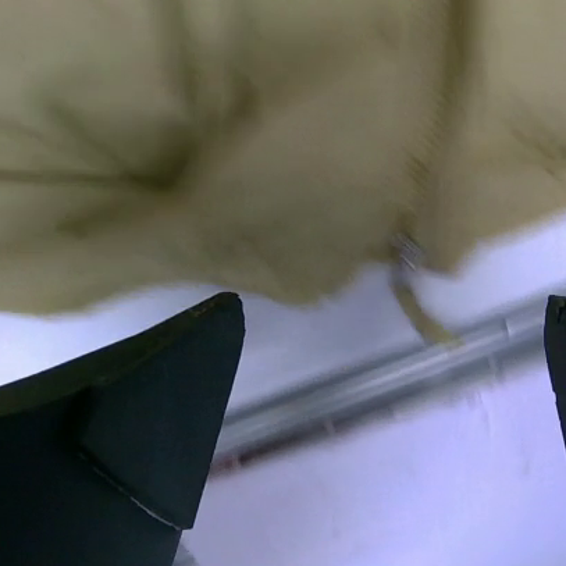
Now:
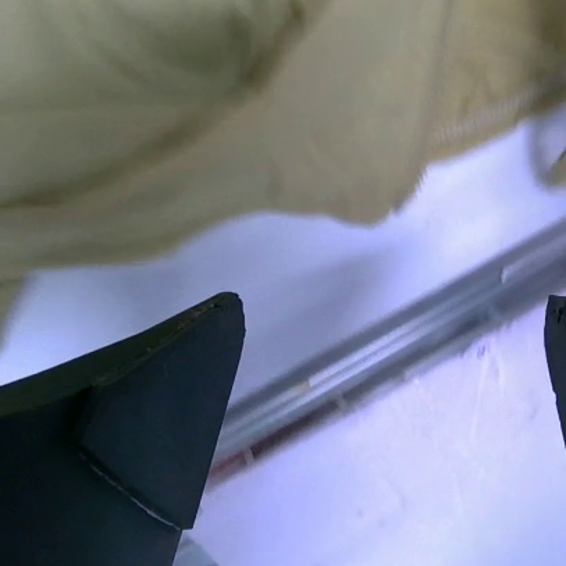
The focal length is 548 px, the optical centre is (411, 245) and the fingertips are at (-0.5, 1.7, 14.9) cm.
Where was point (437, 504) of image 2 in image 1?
[424, 529]
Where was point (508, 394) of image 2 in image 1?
[500, 444]
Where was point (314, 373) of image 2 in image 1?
[306, 398]
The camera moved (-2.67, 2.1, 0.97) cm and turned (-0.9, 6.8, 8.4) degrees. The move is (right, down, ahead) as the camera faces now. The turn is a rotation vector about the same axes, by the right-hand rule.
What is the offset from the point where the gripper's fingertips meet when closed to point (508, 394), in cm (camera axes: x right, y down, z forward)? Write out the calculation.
Same point in image 1: (500, 444)
Lens distortion: small
Corrected for the turn = (500, 444) rotated by (0.9, -6.8, -8.4) degrees = (461, 421)
Parallax in x = 461 - 508 = -47 px
Pixels from centre = 461 - 411 = 50 px
Depth = (focal length * move right - pixels from centre * move ahead) / parallax = (548 * (-2.67) - 50 * 0.97) / (-47) = (-1463.16 - 48.5) / (-47) = -1511.66 / (-47) = 32.2 cm
Right of the camera = (x - centre x) * depth / focal length = (508 - 411) * 32.2 / 548 = 5.7 cm
Down from the camera = (y - centre y) * depth / focal length = (394 - 245) * 32.2 / 548 = 8.8 cm
Offset = (right, down, depth) - fingertips = (5.7, 8.8, 32.2) - (-0.5, 1.7, 14.9) = (6.2, 7.1, 17.3) cm
If I closed now, would that point be between the fingertips? no
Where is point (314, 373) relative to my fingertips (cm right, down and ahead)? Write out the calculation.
Same point in image 1: (306, 398)
Lens distortion: small
Corrected for the turn = (306, 398) rotated by (0.9, -6.8, -8.4) degrees = (261, 412)
Parallax in x = 261 - 314 = -53 px
Pixels from centre = 261 - 411 = -150 px
Depth = (focal length * move right - pixels from centre * move ahead) / parallax = (548 * (-2.67) - (-150) * 0.97) / (-53) = (-1463.16 - (-145.5)) / (-53) = -1317.66 / (-53) = 24.9 cm
Right of the camera = (x - centre x) * depth / focal length = (314 - 411) * 24.9 / 548 = -4.4 cm
Down from the camera = (y - centre y) * depth / focal length = (373 - 245) * 24.9 / 548 = 5.8 cm
Offset = (right, down, depth) - fingertips = (-4.4, 5.8, 24.9) - (-0.5, 1.7, 14.9) = (-3.9, 4.1, 10.0) cm
If I closed now, would that point be between the fingertips? no
